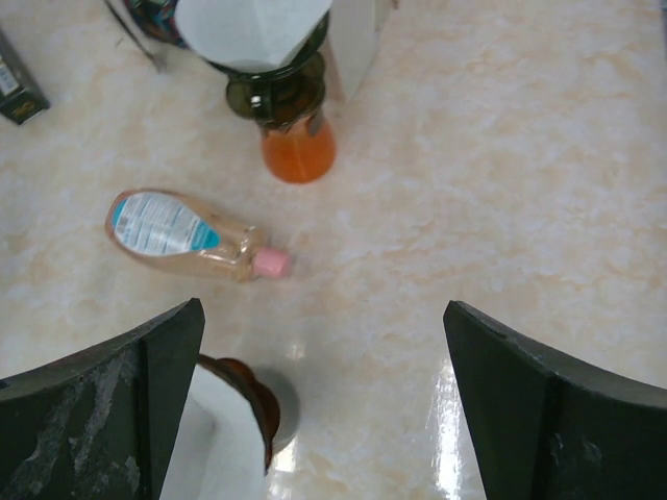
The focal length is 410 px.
How far do the arm's fingertips sit from the white paper coffee filter at <216, 464>? Measure in cm. Digits only.
=> 17.6
